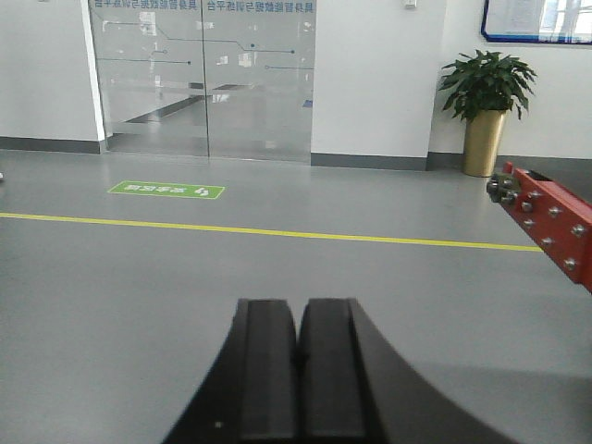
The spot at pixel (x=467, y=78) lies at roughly 134.9 in from the camera.
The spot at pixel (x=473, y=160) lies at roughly 146.9 in from the camera.
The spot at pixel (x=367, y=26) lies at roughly 137.6 in from the camera.
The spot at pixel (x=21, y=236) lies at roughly 94.7 in from the camera.
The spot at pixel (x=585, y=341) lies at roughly 65.2 in from the camera.
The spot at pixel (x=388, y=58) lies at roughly 140.0 in from the camera.
